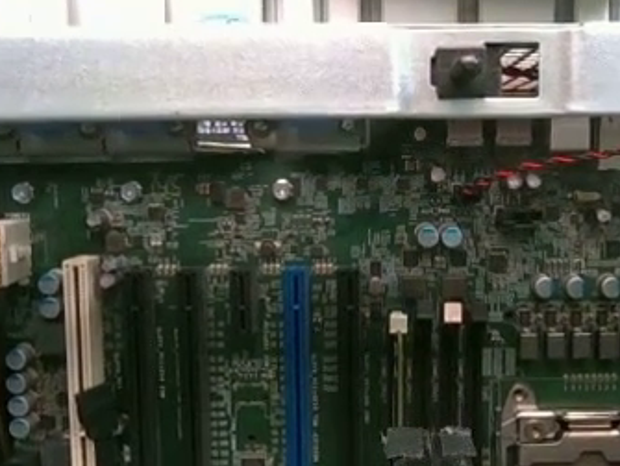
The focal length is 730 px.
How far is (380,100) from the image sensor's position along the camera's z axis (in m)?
0.13

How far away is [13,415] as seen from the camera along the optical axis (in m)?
0.30

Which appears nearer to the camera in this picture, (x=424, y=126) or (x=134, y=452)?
(x=424, y=126)

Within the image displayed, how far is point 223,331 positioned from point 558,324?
5.23 inches

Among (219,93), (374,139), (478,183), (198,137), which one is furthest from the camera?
(374,139)

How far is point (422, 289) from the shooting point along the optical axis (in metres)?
0.28

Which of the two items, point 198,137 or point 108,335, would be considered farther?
point 108,335

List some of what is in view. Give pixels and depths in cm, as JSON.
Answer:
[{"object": "motherboard", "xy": [350, 269], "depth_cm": 27.8}]

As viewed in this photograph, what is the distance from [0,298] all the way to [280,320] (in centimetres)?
10.8

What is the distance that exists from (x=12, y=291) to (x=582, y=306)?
0.739ft

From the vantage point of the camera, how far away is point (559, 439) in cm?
28.2

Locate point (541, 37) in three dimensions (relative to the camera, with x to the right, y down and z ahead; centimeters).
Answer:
(4.3, -3.6, 13.0)

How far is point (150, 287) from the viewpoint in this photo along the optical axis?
28.9 centimetres

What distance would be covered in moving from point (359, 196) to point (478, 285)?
0.192 ft

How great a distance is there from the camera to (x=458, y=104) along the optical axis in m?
0.13

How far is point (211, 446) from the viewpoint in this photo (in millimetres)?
299

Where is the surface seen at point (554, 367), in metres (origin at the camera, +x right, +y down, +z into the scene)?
(0.098, 0.054, 0.284)

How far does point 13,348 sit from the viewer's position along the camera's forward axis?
30.1cm
